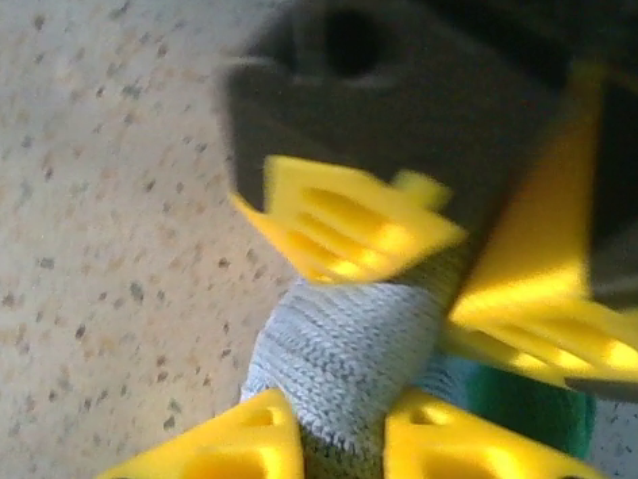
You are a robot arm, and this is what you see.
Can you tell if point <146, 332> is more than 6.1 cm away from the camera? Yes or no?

yes

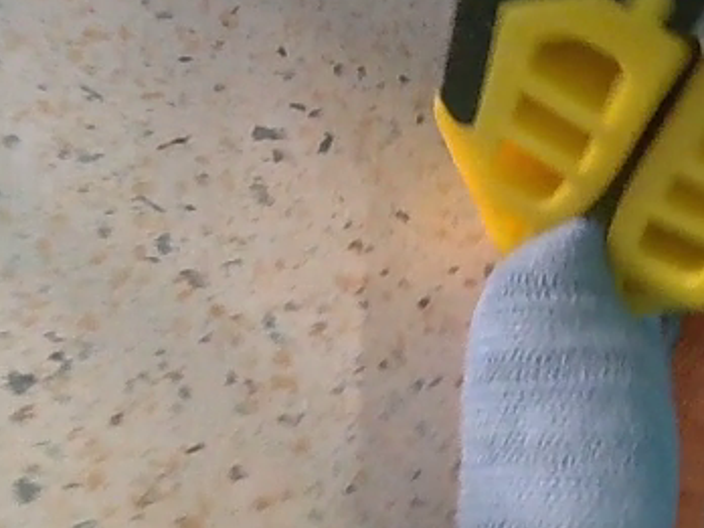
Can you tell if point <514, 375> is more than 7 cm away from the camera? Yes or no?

yes

